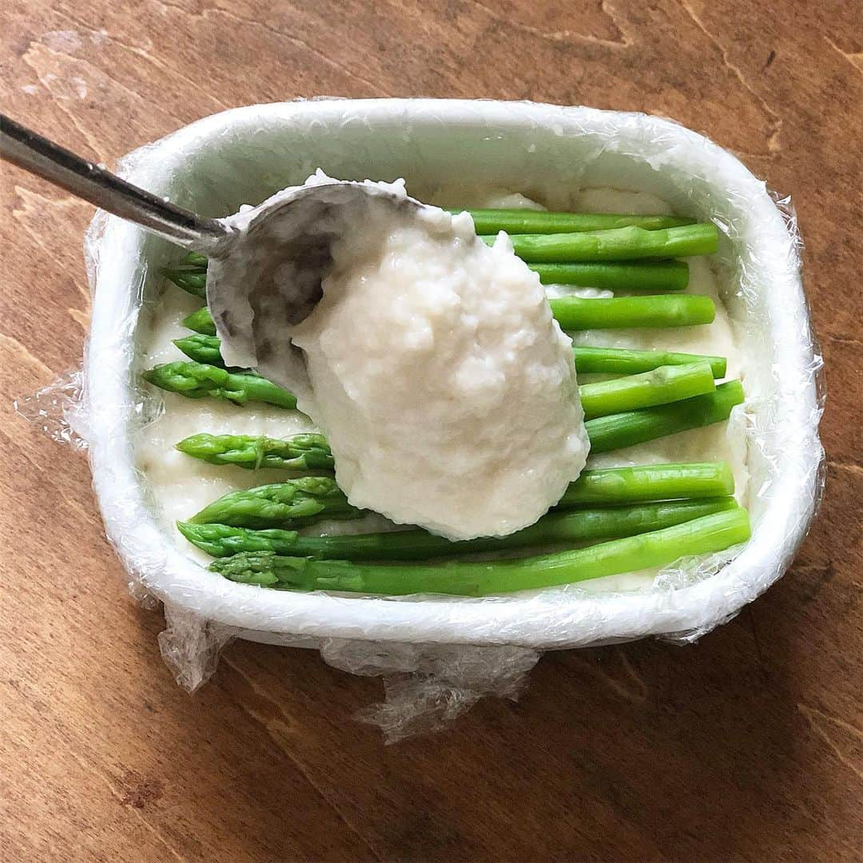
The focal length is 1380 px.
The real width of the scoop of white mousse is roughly 2.6 in.
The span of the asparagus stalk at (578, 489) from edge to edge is 0.5 in.
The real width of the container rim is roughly 5.7 in.
